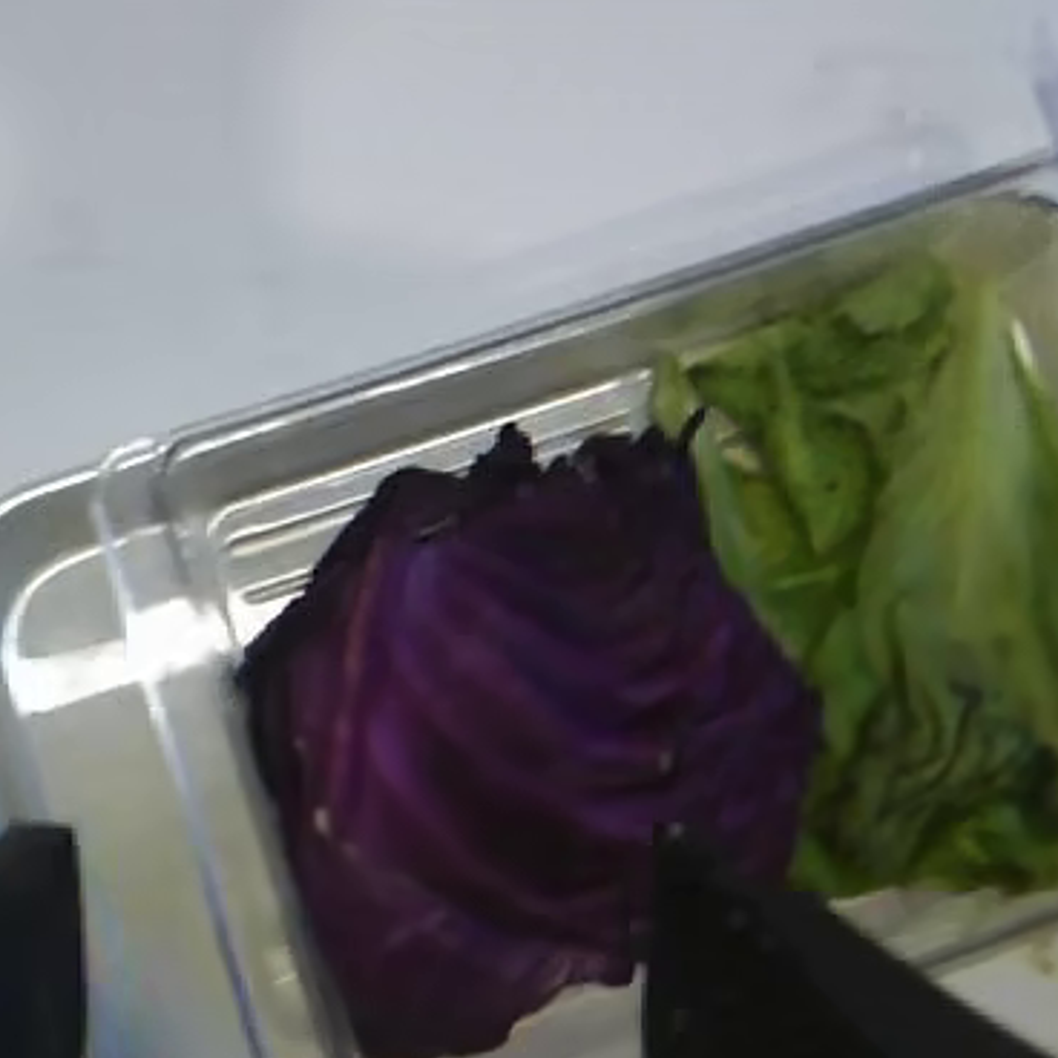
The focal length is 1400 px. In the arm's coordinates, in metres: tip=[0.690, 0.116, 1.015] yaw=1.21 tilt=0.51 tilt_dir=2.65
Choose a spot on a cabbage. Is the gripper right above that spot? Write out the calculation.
Cabbage: pixel (541, 737)
Spot straight below the gripper: (306, 850)
Gap right in the image ≈ 0.042 m
Gap up in the image ≈ 0.019 m
Image right, in the arm's axes = (cos(yaw), sin(yaw)) = (cos(1.21), sin(1.21)) = (0.353, 0.936)
Image up, in the arm's axes = (-sin(yaw), cos(yaw)) = (-0.936, 0.353)
Move = gap right × image right + gap up × image up = 0.042 × (0.353, 0.936) + 0.019 × (-0.936, 0.353) = (-0.003, 0.046) m
Target = tip + move = (0.690, 0.116) + (-0.003, 0.046) = (0.687, 0.162) m
Length of the move = √((-0.003)² + 0.046²) = 0.046 m
Lined up (within 0.02 m)? 0.046 ≥ 0.02, so no
